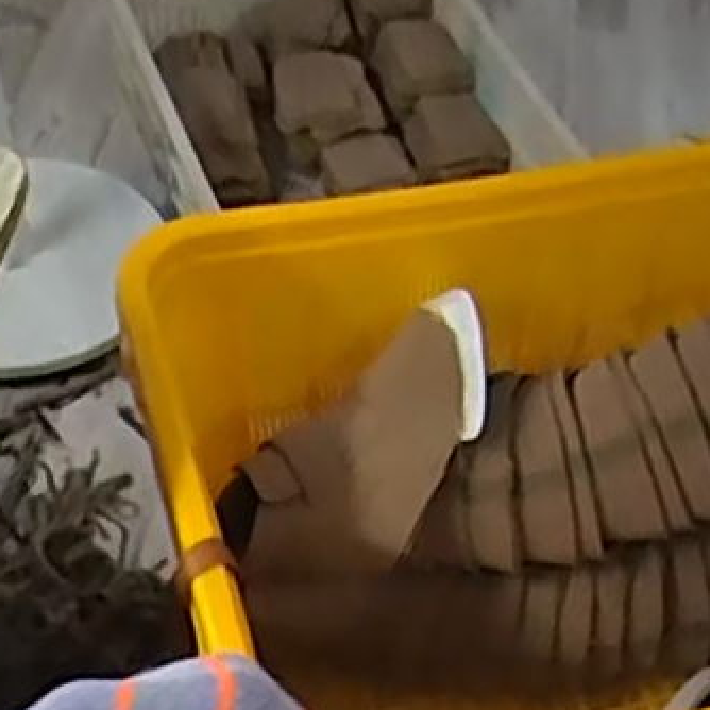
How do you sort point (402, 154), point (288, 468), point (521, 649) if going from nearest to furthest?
point (288, 468) → point (521, 649) → point (402, 154)

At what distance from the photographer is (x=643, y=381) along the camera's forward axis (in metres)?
1.023

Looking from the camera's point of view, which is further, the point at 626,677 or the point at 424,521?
the point at 626,677

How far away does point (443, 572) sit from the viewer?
1061mm

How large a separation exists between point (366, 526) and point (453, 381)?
0.133m

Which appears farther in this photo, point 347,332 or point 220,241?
point 347,332

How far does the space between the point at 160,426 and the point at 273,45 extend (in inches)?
37.68

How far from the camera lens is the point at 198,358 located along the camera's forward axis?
1107mm

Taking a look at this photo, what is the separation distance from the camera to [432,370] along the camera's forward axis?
3.338ft

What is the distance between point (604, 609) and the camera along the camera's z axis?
1090 mm

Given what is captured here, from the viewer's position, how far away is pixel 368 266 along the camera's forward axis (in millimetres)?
1068

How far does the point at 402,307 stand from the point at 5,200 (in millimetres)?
401

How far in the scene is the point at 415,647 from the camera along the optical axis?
110.0 centimetres

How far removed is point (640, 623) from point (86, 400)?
660mm

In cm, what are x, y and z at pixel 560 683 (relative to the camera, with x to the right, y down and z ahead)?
(18.3, 29.3, 112.8)

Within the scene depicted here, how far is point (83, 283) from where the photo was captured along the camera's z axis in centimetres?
149.3

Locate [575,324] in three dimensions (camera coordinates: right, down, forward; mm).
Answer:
(208, -29, 1212)

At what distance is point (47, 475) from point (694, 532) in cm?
67.4

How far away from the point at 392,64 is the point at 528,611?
0.829 metres

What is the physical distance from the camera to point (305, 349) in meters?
1.128

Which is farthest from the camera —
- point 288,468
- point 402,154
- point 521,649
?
point 402,154

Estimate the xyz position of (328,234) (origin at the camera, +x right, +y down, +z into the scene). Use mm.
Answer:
(-21, -95, 1036)
